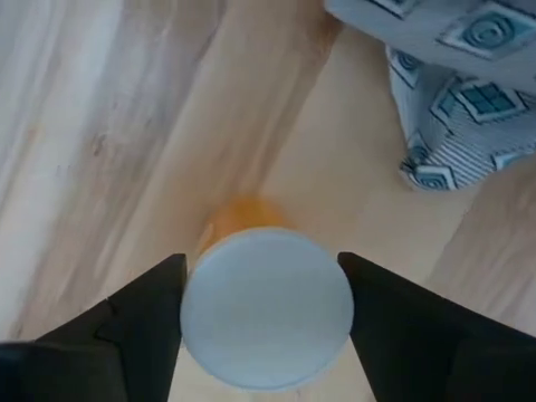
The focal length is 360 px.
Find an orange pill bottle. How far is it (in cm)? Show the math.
Location: (264, 304)
Endpoints: (202, 368), (312, 242)
Size in pixels = sqrt((312 - 202)**2 + (368 - 242)**2) = 167 px
Real size ~ 4.0 cm
Depth = focal length * real size / size in pixels = 360 * 4.0 / 167 = 8.6 cm
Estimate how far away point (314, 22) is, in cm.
14.6
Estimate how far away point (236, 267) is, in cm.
8.5
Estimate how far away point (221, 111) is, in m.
0.152
